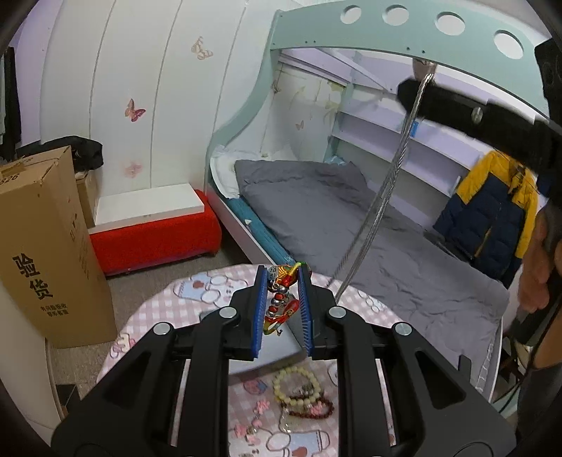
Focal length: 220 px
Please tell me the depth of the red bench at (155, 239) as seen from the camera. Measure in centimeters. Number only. 98
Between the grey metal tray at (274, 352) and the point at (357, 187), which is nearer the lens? grey metal tray at (274, 352)
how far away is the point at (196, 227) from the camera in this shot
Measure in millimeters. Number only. 1126
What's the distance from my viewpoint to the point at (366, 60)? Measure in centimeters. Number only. 146
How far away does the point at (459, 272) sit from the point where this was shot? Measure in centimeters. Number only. 85
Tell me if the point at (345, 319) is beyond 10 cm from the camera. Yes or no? No
